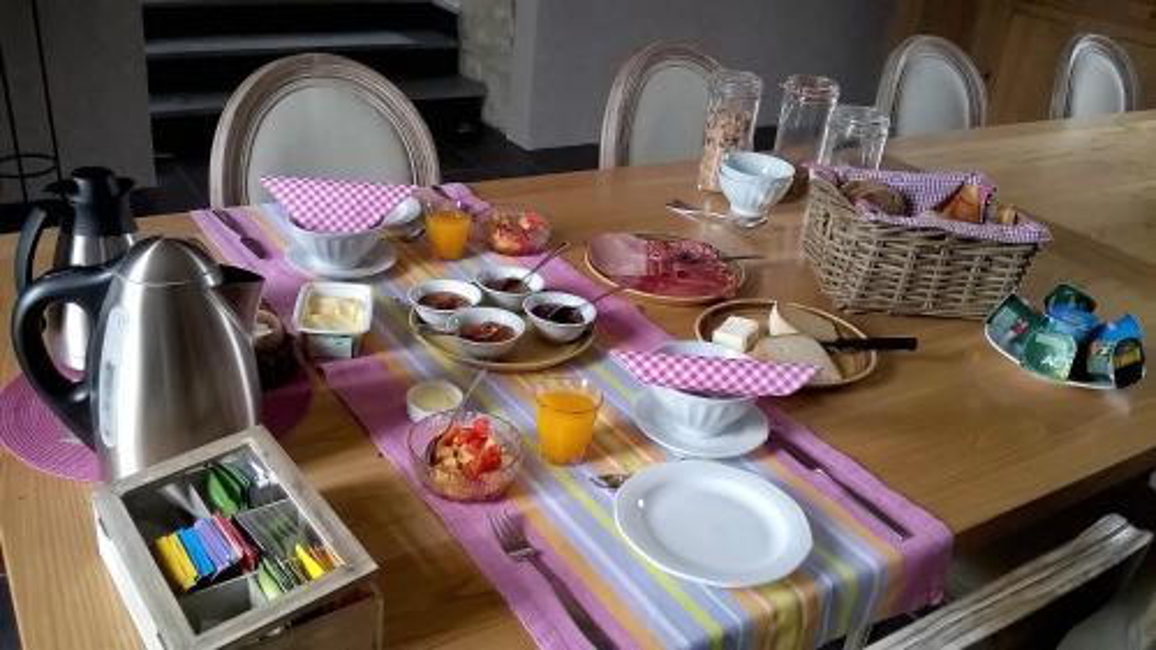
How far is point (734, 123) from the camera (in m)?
1.627
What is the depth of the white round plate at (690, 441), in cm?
97.2
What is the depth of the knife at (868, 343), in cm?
118.4
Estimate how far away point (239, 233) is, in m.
1.291
